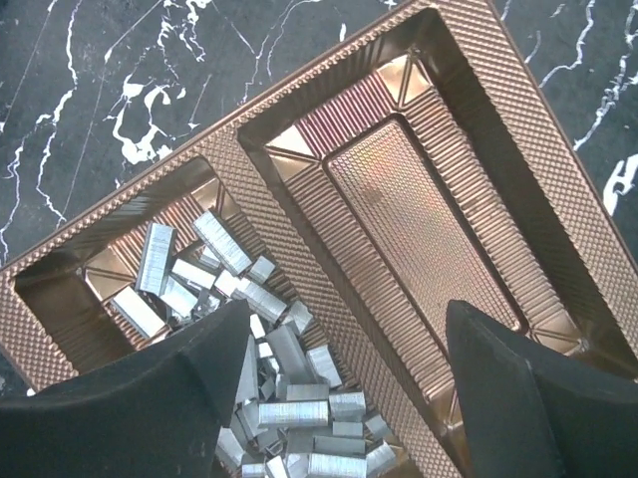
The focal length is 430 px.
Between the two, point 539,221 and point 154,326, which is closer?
point 539,221

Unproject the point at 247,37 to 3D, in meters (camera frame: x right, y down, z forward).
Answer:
(-0.035, -0.100, 0.218)

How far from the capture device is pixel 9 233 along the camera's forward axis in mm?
230

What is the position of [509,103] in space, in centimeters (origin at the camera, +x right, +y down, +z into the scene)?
(8.1, -5.8, 17.7)

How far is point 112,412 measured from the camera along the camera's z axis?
6.5 centimetres

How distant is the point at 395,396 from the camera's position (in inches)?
7.45

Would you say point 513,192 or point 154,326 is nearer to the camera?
point 513,192

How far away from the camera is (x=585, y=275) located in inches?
7.40

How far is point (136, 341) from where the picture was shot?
0.230 metres

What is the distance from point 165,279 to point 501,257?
17.7cm

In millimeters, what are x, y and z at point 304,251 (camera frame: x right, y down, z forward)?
(-6, 5, 183)

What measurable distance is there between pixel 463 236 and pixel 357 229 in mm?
57

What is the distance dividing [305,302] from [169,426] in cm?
10.7

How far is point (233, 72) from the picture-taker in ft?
0.721

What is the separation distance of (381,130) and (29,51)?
17.6cm

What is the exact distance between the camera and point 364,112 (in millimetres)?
219

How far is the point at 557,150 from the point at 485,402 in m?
0.129

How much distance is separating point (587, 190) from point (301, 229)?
127mm

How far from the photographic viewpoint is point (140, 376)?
0.074 m

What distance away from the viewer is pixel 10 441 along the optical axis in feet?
0.158

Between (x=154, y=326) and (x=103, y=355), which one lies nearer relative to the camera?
(x=103, y=355)
